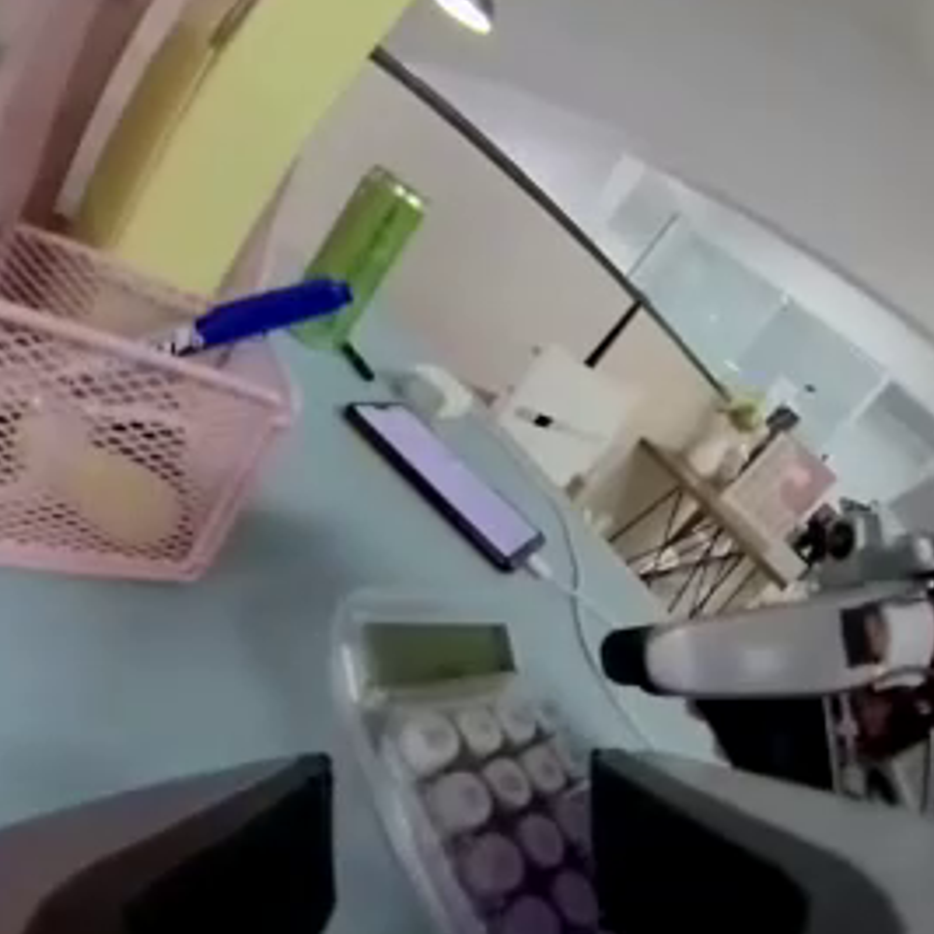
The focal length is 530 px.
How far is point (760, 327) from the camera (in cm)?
426.3
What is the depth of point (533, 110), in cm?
407.1
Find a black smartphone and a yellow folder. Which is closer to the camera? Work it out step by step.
Black smartphone: pixel (400, 432), depth: about 36.2 cm
Yellow folder: pixel (183, 183), depth: about 13.6 cm
Comparison: 13.6 < 36.2
Closer to the camera: yellow folder
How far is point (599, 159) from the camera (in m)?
3.842
